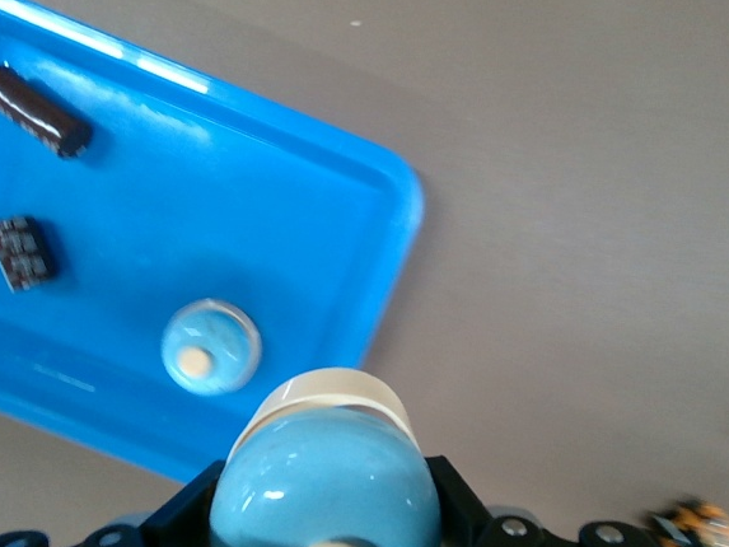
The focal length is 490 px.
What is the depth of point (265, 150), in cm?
33.2
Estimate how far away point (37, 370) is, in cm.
36.3
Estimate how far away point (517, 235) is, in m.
0.337
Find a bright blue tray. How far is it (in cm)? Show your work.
Position in the image: (205, 191)
Edge pixels: (52, 431), (198, 74)
Size in pixels = √((198 - 52)² + (431 - 74)²) = 386 px
Real size ≈ 26.2 cm
Distance from the camera = focal length · real size / size in pixels = 490 · 26.2 / 386 = 33.3 cm
